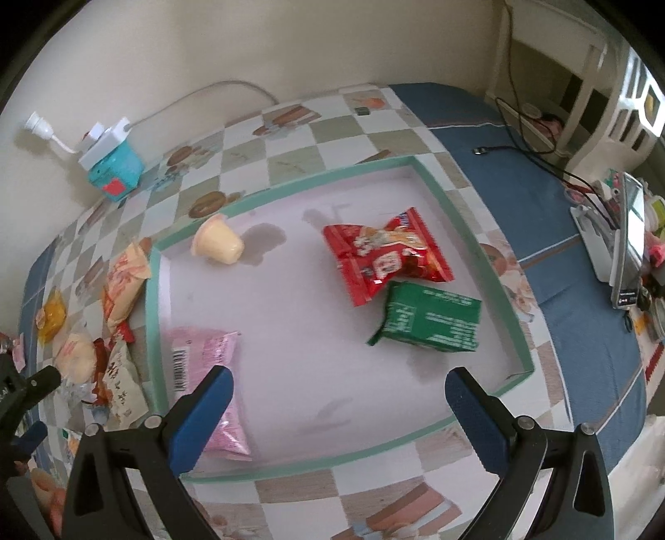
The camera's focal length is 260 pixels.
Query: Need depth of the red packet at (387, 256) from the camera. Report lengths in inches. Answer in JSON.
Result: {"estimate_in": 6.7}
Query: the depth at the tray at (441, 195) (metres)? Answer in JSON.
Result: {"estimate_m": 0.212}
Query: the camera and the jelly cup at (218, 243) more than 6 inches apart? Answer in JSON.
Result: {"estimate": true}
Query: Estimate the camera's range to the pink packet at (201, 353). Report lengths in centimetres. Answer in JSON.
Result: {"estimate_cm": 16.3}
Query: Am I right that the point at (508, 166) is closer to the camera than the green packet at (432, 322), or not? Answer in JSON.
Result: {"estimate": false}
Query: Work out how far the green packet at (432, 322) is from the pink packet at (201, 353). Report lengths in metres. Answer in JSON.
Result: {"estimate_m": 0.166}
